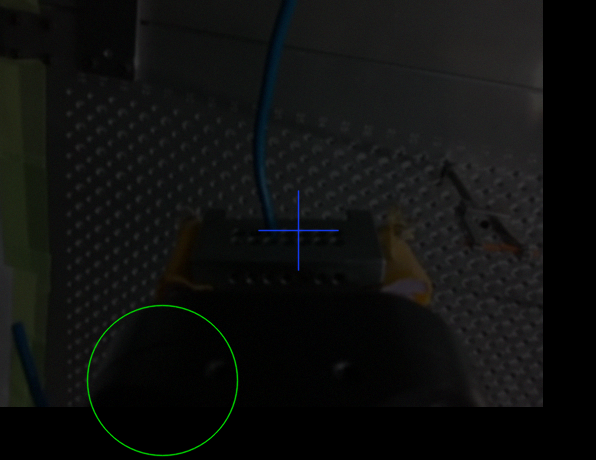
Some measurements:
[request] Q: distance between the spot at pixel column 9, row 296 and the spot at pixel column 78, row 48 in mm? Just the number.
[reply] 285
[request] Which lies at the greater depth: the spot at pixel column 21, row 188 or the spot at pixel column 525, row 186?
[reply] spot at pixel column 21, row 188
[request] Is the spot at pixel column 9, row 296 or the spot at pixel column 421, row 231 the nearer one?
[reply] spot at pixel column 421, row 231
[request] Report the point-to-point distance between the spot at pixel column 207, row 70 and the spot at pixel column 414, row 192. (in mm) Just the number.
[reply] 212
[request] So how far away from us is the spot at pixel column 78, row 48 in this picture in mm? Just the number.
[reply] 452
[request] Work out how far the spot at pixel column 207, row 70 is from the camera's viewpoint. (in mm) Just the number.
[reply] 445
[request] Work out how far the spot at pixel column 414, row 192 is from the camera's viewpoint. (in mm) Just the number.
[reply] 453
